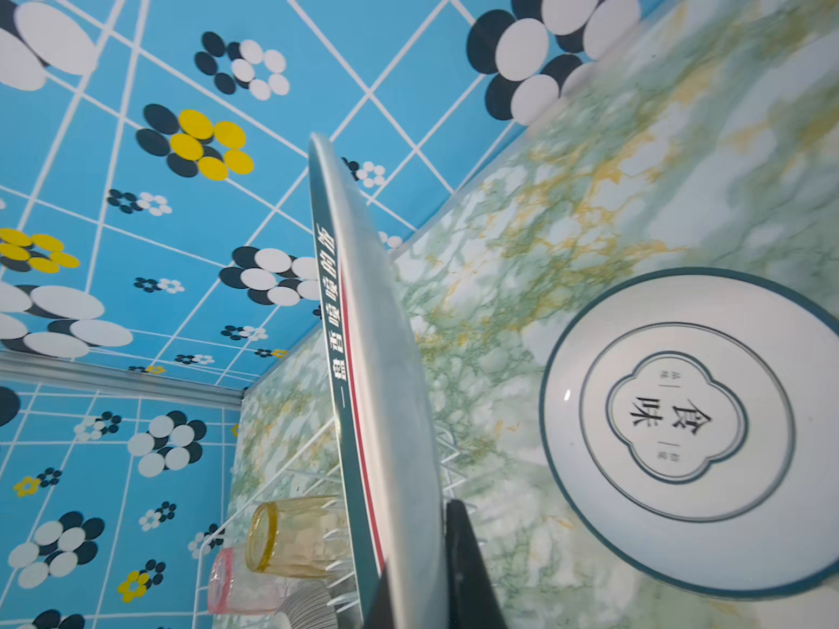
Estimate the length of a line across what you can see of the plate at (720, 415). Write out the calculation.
Actual size ≈ 17.4 cm
Edges: (651, 574), (793, 291)
Size in pixels = √((793 − 651)² + (574 − 291)²) = 317 px
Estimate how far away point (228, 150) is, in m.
0.44
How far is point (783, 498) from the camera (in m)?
0.20
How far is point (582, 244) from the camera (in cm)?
33.1
